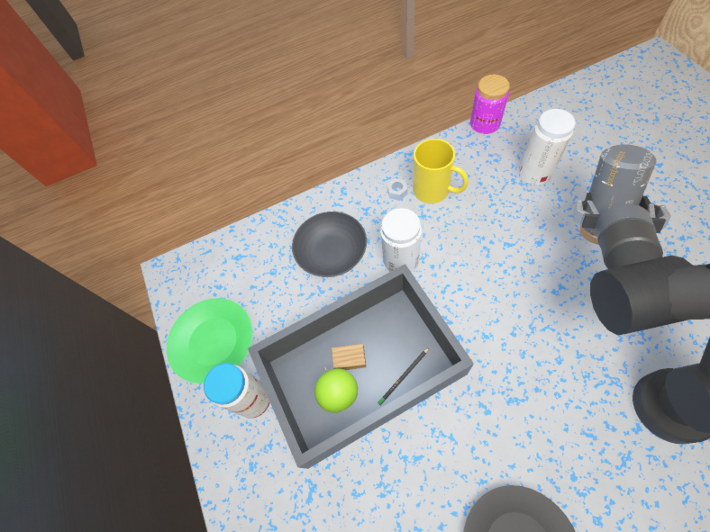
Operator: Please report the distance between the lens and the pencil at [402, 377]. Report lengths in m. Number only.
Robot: 0.705
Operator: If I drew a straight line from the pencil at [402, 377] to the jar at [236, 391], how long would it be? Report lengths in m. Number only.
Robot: 0.272
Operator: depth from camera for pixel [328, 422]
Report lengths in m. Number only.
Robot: 0.690
